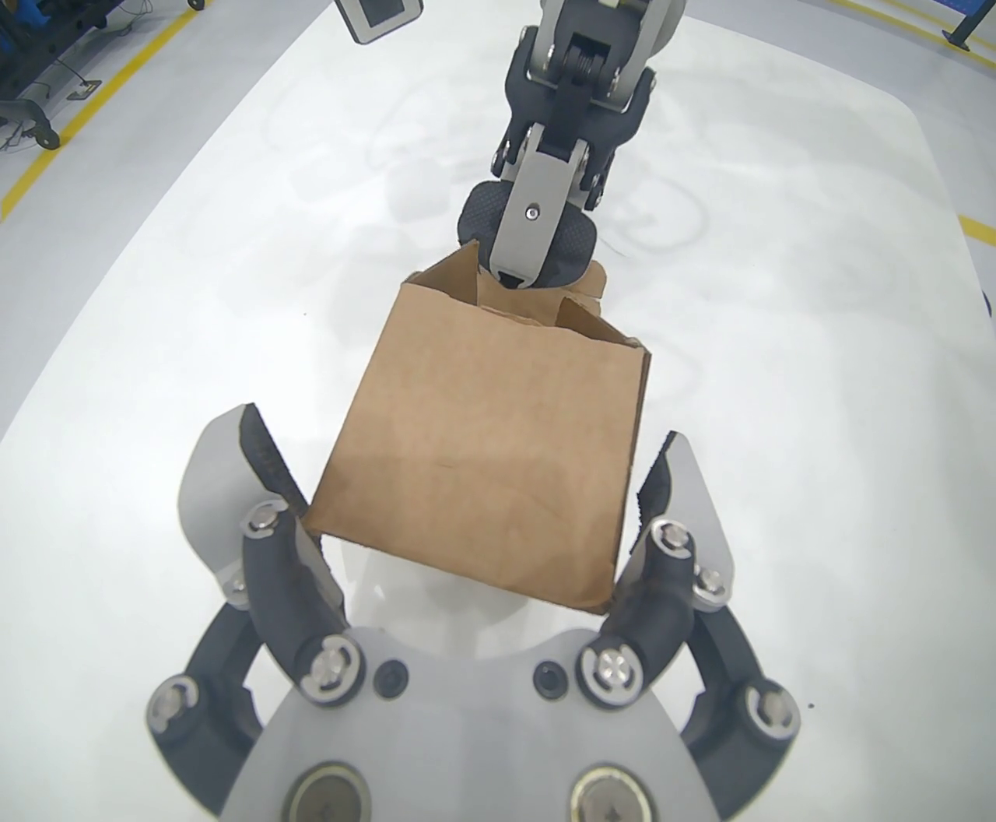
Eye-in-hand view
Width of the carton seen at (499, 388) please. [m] 0.079 metres
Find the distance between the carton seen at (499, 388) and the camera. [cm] 10.3 centimetres
